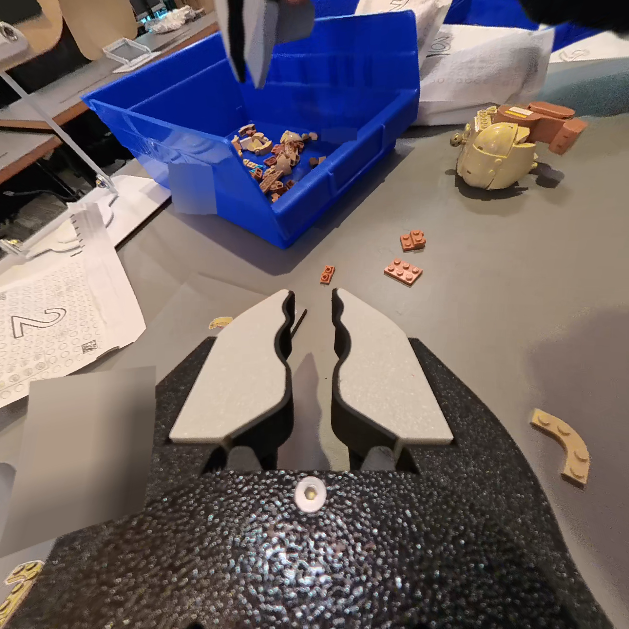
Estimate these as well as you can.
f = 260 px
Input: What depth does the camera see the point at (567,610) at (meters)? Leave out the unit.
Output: 0.04
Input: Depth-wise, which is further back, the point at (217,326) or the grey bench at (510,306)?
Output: point at (217,326)
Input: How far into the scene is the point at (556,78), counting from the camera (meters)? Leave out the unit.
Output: 0.30
